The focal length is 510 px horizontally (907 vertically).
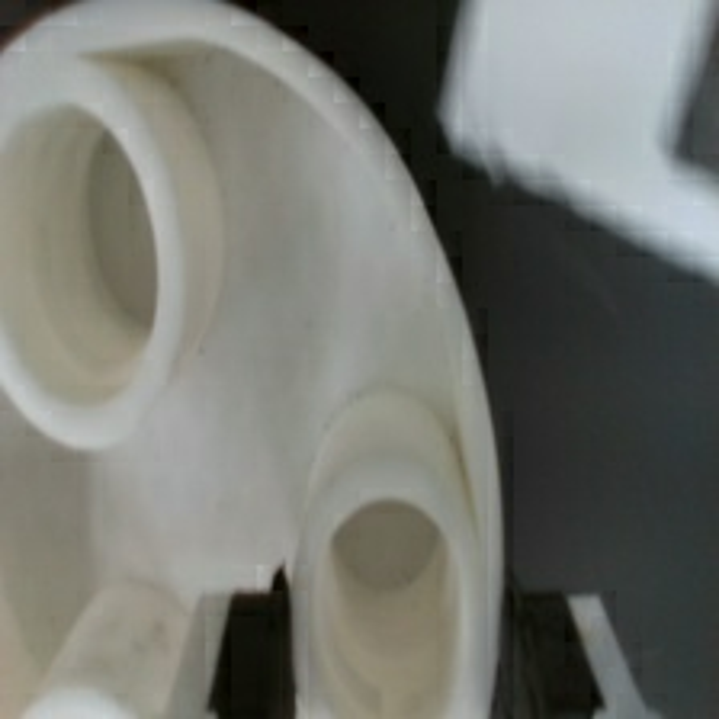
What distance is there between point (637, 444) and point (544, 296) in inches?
1.52

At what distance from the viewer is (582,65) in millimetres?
126

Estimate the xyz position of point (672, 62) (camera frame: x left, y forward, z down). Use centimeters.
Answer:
(-7.6, 12.6, -4.1)

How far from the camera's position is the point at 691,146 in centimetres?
13.0

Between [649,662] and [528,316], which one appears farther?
[649,662]

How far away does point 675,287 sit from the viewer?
0.14m

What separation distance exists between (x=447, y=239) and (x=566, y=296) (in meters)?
0.03

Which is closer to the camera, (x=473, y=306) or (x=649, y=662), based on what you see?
(x=473, y=306)

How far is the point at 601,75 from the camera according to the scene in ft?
0.41

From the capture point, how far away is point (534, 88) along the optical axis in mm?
127

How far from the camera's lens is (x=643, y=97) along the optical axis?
128mm

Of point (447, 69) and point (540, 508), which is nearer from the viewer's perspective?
point (447, 69)

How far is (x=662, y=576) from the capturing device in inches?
6.08

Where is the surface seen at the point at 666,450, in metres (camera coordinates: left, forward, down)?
(-0.087, 0.146, 0.016)

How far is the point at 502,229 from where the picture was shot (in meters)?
0.13

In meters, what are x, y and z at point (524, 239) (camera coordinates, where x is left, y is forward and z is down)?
(-0.043, 0.135, -0.017)

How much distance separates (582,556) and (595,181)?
0.208 ft

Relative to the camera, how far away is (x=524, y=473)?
0.485 ft

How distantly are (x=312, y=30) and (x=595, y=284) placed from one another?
0.273ft
